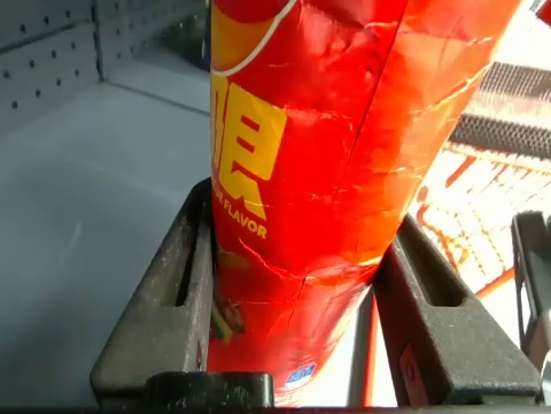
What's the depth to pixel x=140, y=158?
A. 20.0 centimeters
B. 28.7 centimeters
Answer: B
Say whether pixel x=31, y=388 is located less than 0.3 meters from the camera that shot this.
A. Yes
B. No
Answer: A
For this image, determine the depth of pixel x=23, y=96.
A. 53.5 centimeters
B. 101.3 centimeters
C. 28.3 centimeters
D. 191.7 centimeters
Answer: C
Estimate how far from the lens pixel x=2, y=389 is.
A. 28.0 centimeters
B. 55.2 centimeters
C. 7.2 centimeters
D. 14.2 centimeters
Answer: D
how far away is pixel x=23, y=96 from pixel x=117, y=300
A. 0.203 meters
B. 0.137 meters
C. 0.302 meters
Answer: A
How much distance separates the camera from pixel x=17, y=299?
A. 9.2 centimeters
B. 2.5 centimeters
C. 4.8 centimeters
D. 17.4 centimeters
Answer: D
